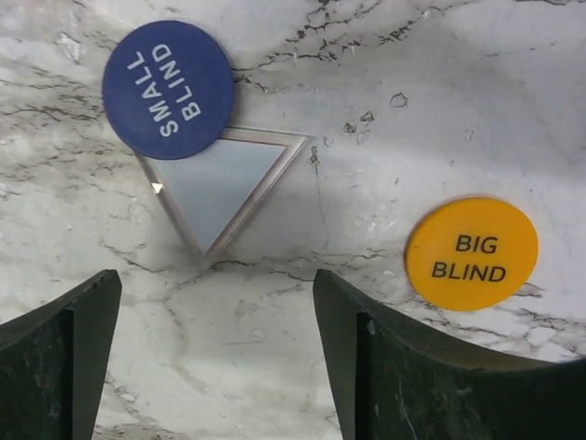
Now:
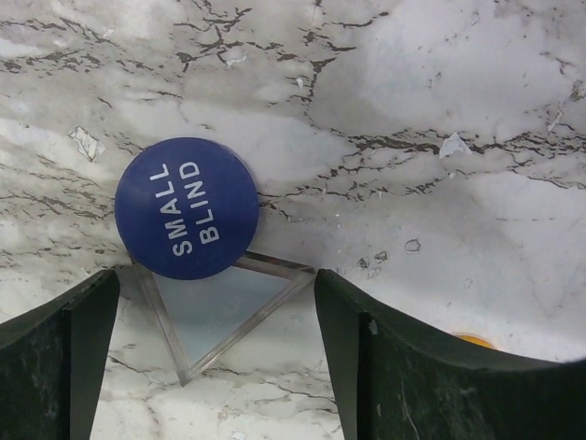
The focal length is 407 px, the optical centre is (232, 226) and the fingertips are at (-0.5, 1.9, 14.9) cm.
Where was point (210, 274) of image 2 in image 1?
[199, 149]
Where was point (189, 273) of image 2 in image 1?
[180, 151]
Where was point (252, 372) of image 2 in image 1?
[260, 261]
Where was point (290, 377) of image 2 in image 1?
[299, 264]
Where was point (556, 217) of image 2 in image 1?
[558, 41]
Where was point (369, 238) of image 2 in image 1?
[350, 99]
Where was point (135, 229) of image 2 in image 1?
[123, 118]
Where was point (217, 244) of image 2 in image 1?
[200, 118]
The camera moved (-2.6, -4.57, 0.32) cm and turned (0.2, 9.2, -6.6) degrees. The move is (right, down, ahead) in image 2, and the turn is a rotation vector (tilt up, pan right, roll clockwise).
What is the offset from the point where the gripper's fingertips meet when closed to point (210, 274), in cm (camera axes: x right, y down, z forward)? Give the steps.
In image 1: (199, 149)
Lens distortion: small
Corrected for the turn = (199, 149) rotated by (-0.2, -9.2, 6.6) degrees = (141, 141)
Disparity in y = 141 - 274 = -133 px
Pixels from centre = 141 - 226 = -85 px
Depth = (focal length × move down - pixels from centre × move ahead) / disparity = (407 × (-4.57) - (-85) × 0.32) / (-133) = (-1859.99 - (-27.2)) / (-133) = -1832.79 / (-133) = 13.8 cm
Right of the camera = (x - centre x) × depth / focal length = (210 - 232) × 13.8 / 407 = -0.7 cm
Down from the camera = (y - centre y) × depth / focal length = (274 - 226) × 13.8 / 407 = 1.6 cm
From the fingertips = (right, down, depth) - fingertips = (-0.7, 1.6, 13.8) - (-0.5, 1.9, 14.9) = (-0.2, -0.3, -1.1) cm
Between the fingers? maybe
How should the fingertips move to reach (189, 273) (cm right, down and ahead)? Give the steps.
In image 1: (180, 151)
Lens distortion: small
Corrected for the turn = (180, 151) rotated by (-0.2, -9.2, 6.6) degrees = (121, 141)
Disparity in y = 141 - 273 = -132 px
Pixels from centre = 141 - 226 = -85 px
Depth = (focal length × move down - pixels from centre × move ahead) / disparity = (407 × (-4.57) - (-85) × 0.32) / (-132) = (-1859.99 - (-27.2)) / (-132) = -1832.79 / (-132) = 13.9 cm
Right of the camera = (x - centre x) × depth / focal length = (189 - 232) × 13.9 / 407 = -1.5 cm
Down from the camera = (y - centre y) × depth / focal length = (273 - 226) × 13.9 / 407 = 1.6 cm
From the fingertips = (right, down, depth) - fingertips = (-1.5, 1.6, 13.9) - (-0.5, 1.9, 14.9) = (-1.0, -0.3, -1.0) cm
Between the fingers? yes
